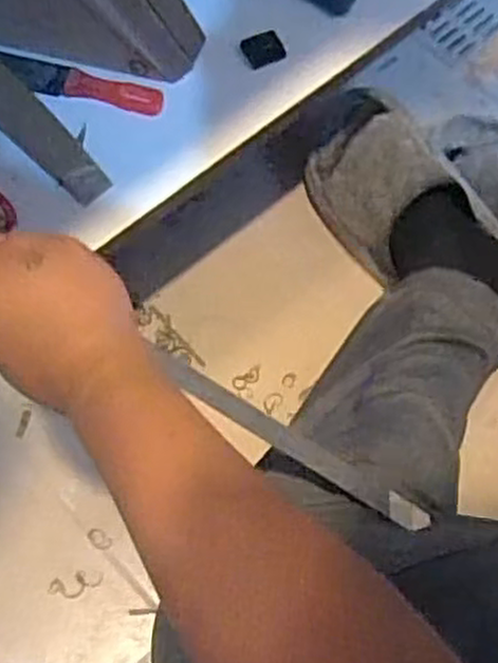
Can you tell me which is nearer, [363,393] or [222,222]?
[363,393]

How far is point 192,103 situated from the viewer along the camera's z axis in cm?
63.6

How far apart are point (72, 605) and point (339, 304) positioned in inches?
14.41

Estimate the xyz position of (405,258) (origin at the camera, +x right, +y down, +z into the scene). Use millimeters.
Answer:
(133, -61, 708)

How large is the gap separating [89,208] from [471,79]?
1.657ft

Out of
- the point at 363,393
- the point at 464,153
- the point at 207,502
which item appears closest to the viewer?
the point at 207,502

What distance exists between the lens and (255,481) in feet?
1.147

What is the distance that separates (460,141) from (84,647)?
578 mm

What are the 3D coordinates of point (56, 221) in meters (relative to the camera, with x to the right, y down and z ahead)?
(-0.145, -0.081, 0.577)

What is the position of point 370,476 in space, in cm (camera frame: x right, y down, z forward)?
(6.7, 8.4, 44.8)

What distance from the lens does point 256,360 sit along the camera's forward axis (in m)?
0.716

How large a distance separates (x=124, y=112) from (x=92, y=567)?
37.2 cm

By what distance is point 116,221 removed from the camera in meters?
0.581

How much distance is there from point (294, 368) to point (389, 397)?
18.1 cm

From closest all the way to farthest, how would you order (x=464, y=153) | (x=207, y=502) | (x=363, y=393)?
(x=207, y=502) < (x=363, y=393) < (x=464, y=153)

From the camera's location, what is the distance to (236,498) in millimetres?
342

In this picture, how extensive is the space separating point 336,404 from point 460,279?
0.602 feet

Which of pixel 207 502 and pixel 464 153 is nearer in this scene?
pixel 207 502

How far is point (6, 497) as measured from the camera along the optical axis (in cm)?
64.9

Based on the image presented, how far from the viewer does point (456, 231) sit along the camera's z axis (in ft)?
2.312

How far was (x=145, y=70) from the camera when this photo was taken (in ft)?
2.112

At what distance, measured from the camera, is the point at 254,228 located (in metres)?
0.782
